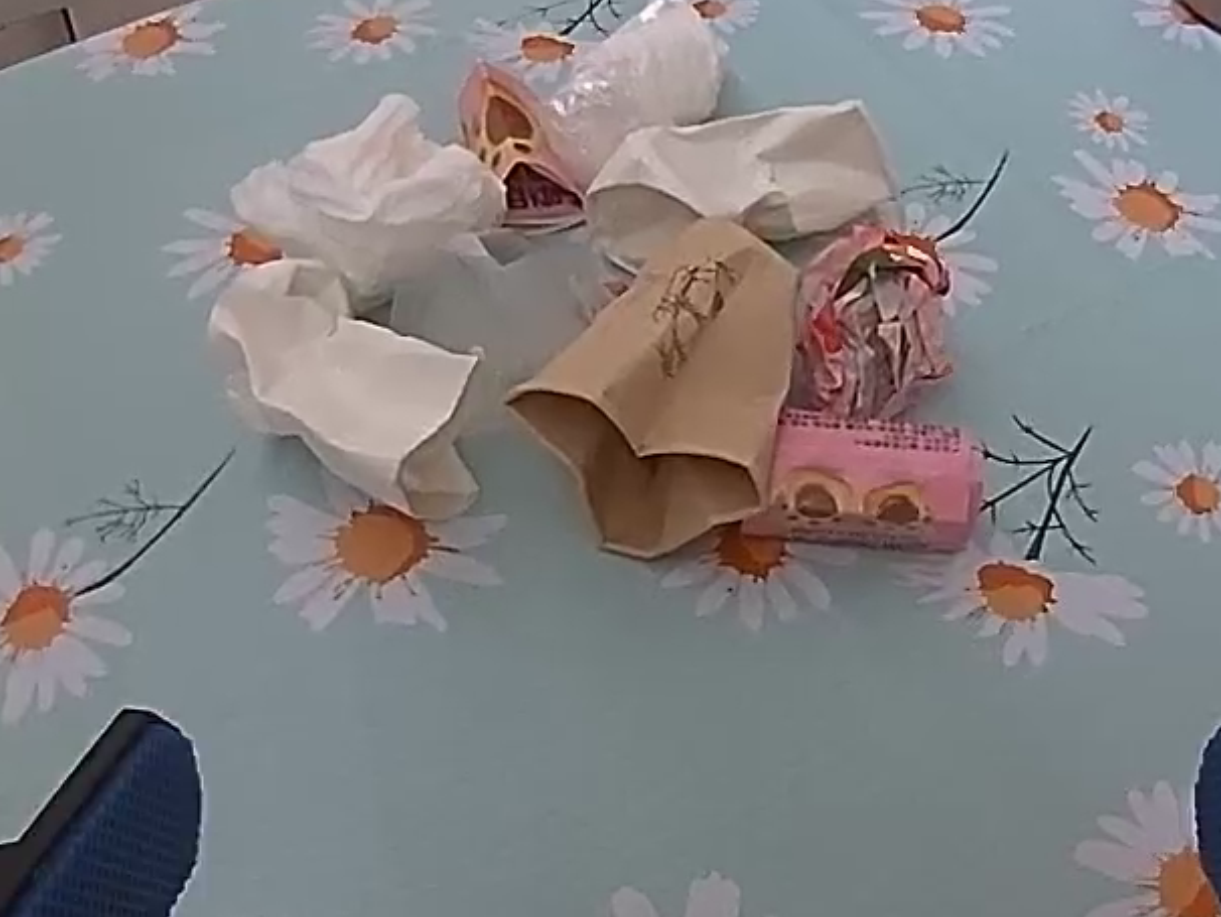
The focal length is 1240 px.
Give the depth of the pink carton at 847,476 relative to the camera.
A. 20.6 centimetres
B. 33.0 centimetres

B

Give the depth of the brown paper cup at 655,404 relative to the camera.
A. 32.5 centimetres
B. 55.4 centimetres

A

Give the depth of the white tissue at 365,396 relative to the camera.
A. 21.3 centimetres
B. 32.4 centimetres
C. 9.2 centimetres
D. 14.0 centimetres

B

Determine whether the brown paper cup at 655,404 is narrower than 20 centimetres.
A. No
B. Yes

B

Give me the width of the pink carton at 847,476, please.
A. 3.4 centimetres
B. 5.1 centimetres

A

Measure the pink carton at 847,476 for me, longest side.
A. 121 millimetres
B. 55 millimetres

B

